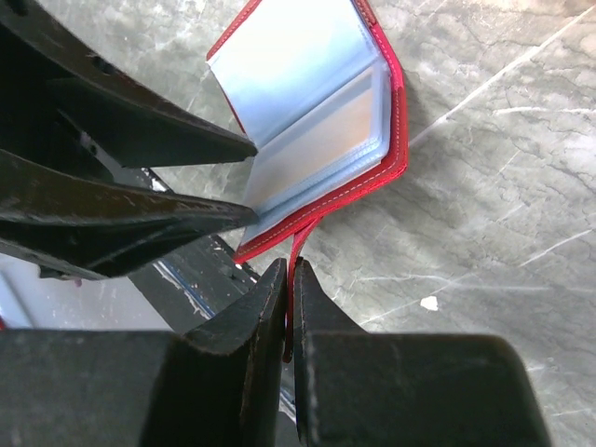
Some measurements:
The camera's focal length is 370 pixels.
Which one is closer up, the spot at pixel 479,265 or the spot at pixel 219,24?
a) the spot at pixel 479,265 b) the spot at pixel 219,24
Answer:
a
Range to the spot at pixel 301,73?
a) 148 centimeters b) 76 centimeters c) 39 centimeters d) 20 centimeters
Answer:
d
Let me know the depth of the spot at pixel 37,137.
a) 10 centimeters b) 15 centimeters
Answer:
b
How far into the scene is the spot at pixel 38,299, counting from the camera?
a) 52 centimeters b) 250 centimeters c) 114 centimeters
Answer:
a
